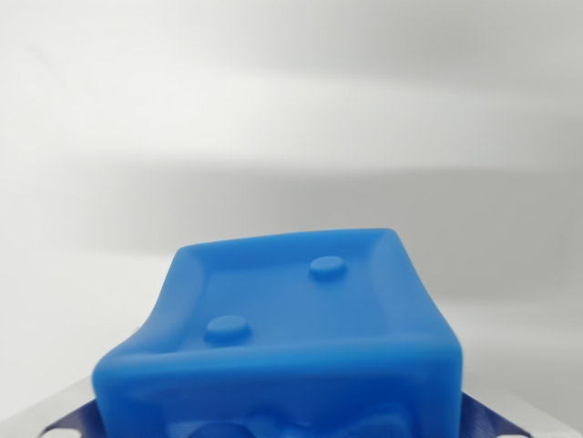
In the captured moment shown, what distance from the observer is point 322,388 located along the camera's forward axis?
0.074m

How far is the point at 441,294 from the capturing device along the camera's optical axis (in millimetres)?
196

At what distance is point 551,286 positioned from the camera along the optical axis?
0.195m

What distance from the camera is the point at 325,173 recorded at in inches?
7.17

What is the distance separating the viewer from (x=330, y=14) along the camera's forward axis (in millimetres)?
165

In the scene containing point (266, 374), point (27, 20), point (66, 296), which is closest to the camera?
point (266, 374)

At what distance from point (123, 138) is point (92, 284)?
6.4 centimetres

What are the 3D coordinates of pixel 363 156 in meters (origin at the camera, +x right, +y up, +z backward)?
(0.025, 0.025, -0.180)

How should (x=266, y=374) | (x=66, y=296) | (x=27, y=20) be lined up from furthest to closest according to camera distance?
1. (x=66, y=296)
2. (x=27, y=20)
3. (x=266, y=374)

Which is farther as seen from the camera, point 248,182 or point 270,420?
point 248,182

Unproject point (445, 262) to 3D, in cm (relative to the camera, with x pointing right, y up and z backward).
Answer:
(6.1, -1.7, -19.2)

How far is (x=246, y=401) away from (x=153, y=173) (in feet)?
0.418

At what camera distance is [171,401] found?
7.5 cm

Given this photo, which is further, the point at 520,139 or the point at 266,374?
the point at 520,139

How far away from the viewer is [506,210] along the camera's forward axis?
0.186 meters

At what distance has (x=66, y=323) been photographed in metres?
0.201

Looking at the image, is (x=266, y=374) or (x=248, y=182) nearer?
(x=266, y=374)

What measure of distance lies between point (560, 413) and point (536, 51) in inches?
6.29

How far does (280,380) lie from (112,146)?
13.8cm

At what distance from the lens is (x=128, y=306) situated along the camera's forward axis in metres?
0.199

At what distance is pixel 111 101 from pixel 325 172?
85 mm

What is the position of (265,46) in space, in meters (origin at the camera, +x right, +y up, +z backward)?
(-0.012, 0.063, -0.168)
